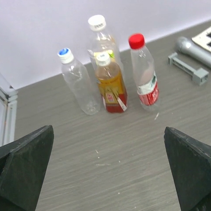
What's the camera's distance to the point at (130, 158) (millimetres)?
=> 461 millimetres.
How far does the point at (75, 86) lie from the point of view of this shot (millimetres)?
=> 476 millimetres.
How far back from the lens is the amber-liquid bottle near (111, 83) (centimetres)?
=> 46.0 centimetres.
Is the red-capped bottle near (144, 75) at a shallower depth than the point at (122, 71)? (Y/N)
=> Y.
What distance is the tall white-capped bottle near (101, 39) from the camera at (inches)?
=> 18.3 inches.
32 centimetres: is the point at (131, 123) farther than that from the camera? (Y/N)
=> Y.
